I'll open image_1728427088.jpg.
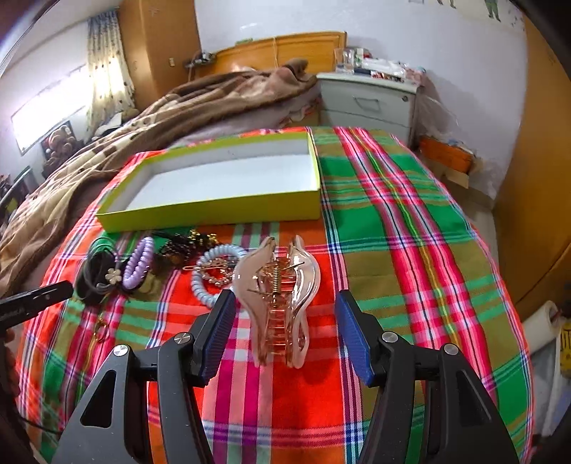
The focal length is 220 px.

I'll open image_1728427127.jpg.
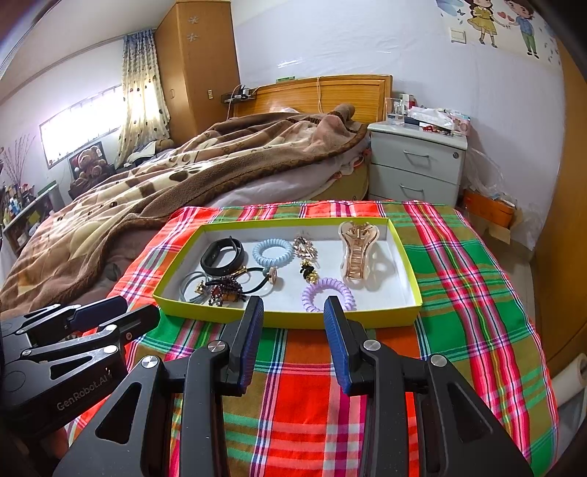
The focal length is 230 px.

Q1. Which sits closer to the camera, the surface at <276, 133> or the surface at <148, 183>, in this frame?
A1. the surface at <148, 183>

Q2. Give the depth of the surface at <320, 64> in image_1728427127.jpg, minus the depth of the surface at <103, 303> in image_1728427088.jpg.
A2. 40.6 inches

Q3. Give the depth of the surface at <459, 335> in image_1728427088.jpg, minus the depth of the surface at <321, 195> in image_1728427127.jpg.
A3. -25.5 inches

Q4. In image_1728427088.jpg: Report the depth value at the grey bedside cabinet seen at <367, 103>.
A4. 26.9 inches

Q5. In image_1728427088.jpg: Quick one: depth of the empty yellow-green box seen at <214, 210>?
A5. 7.8 inches

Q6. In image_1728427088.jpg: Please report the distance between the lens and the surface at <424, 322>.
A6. 4.9 inches

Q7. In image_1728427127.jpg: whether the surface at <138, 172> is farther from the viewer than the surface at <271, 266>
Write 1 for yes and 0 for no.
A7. 1

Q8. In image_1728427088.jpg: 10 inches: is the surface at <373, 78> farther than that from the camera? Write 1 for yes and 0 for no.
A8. 1

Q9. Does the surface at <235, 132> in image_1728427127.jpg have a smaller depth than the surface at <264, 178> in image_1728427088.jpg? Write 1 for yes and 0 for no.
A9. 0

